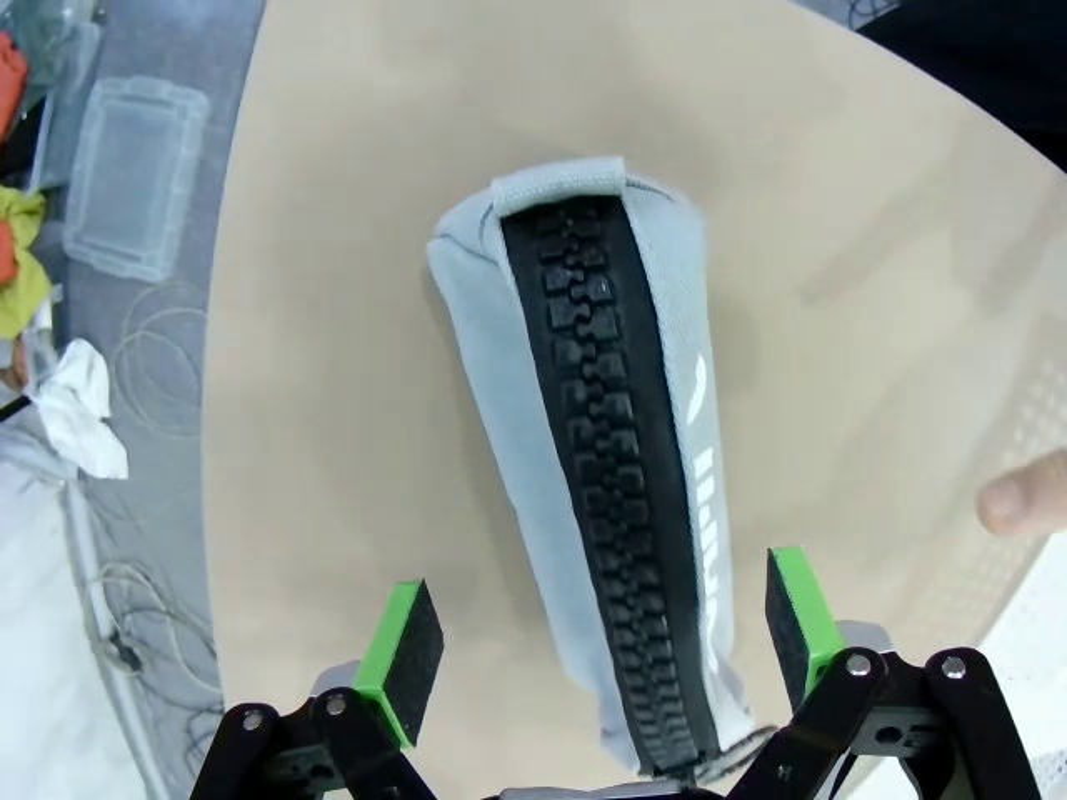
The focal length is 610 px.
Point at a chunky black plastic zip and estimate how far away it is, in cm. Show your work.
Position in the image: (572, 249)
Opposite edges: (572, 502), (684, 475)
Span in the image = √((684 - 572)² + (502 - 475)²) = 115 px
True span ≈ 2.4 cm
Depth = focal length · true span / span in the image = 610 · 2.4 / 115 = 12.7 cm
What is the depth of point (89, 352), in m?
1.089
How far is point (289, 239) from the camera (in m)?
0.192
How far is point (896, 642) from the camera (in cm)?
27.8
